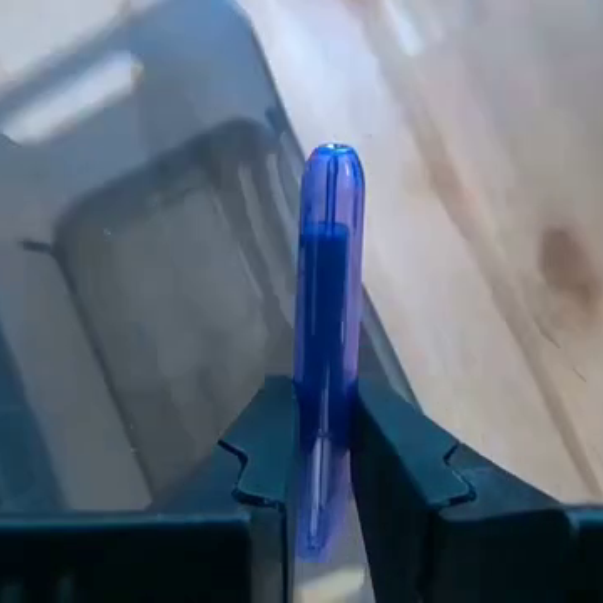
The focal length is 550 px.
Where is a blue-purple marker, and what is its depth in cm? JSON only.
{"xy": [334, 178], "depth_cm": 8.2}
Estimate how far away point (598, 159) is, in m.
0.209
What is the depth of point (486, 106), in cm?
21.7
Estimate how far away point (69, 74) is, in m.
0.249
